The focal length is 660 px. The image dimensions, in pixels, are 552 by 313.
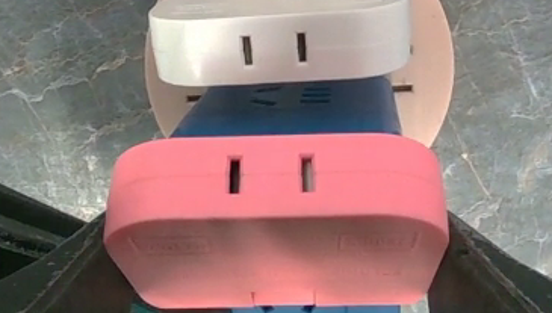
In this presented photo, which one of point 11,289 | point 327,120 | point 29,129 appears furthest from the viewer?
point 29,129

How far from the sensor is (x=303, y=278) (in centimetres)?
12.9

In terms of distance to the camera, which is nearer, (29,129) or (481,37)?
(481,37)

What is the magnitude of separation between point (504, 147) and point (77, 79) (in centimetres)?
16.4

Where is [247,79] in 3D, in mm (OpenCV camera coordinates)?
(-7, -18, 154)

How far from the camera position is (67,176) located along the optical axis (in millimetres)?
261

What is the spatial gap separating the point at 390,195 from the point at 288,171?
0.02 meters

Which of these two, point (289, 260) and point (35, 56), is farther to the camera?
point (35, 56)

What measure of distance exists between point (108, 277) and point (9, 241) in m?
0.03

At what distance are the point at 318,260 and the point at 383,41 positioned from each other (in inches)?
2.23

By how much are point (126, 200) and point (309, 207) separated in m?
0.03

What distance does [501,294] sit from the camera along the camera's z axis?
96mm

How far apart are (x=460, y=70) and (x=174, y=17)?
0.405 feet

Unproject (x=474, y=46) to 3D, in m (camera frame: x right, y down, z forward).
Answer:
(0.072, -0.040, 0.235)

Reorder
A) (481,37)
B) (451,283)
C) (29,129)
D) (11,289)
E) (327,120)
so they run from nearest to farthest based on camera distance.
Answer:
1. (11,289)
2. (451,283)
3. (327,120)
4. (481,37)
5. (29,129)

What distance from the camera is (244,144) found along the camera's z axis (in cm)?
11.7

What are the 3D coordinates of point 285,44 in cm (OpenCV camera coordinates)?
(0.2, -2.6, 15.0)

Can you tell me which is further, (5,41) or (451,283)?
(5,41)

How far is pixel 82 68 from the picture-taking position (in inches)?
9.75

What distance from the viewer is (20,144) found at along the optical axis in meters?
0.26

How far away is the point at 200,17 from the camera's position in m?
0.15

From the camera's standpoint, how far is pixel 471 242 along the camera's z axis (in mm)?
120

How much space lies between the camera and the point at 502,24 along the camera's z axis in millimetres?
232
